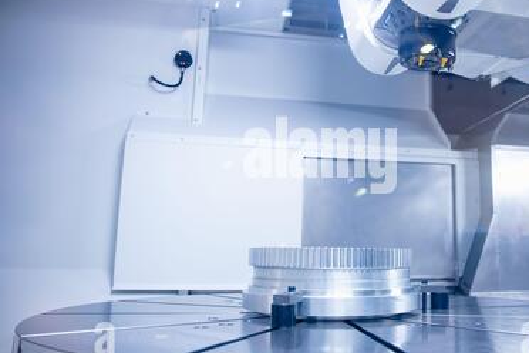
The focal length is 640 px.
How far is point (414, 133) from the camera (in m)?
1.917
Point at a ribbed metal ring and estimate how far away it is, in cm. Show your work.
Pixel: (330, 258)
Opposite edges: (249, 256), (410, 258)
Apparent size = sqrt((410 - 249)^2 + (258 - 256)^2) = 161 px
Actual size: about 26.6 cm
Depth = focal length * actual size / apparent size = 640 * 26.6 / 161 = 105.7 cm
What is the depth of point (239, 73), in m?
1.909
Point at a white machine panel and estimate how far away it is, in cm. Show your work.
Pixel: (196, 214)
Opposite edges: (118, 222), (302, 201)
Apparent size = sqrt((302 - 118)^2 + (222 - 201)^2) = 185 px
Actual size: about 49.1 cm
Depth = focal length * actual size / apparent size = 640 * 49.1 / 185 = 169.9 cm
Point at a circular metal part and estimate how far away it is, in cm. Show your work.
Pixel: (333, 281)
Opposite edges: (253, 278), (414, 289)
Apparent size = sqrt((414 - 253)^2 + (289 - 278)^2) = 161 px
Actual size: about 26.3 cm
Depth = focal length * actual size / apparent size = 640 * 26.3 / 161 = 104.5 cm
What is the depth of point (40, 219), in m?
1.675
